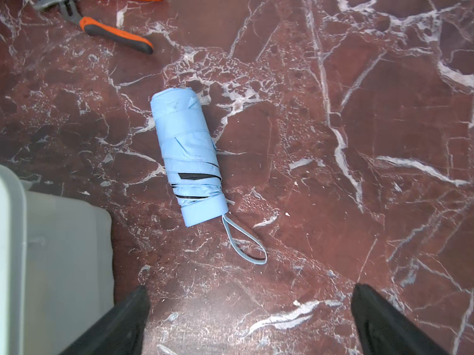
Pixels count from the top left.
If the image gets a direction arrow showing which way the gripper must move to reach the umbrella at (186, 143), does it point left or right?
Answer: Left
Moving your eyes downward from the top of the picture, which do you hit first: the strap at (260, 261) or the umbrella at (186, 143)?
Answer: The umbrella
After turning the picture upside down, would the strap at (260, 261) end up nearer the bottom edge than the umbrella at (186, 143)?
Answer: No
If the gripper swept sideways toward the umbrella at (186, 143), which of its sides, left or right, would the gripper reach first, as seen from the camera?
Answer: Right
